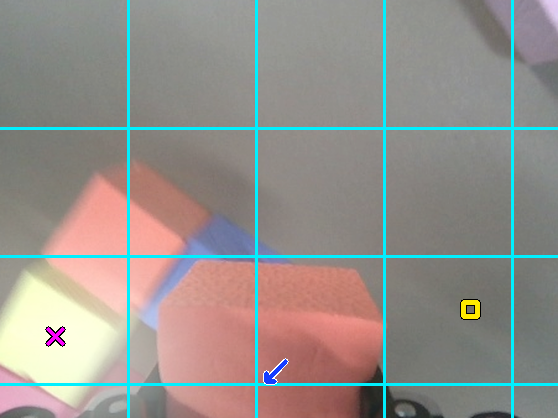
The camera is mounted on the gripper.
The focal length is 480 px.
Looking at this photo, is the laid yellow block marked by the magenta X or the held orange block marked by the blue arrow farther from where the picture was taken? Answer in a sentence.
For the laid yellow block marked by the magenta X versus the held orange block marked by the blue arrow, the deeper object is the laid yellow block.

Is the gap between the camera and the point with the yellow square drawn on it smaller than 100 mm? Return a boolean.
False

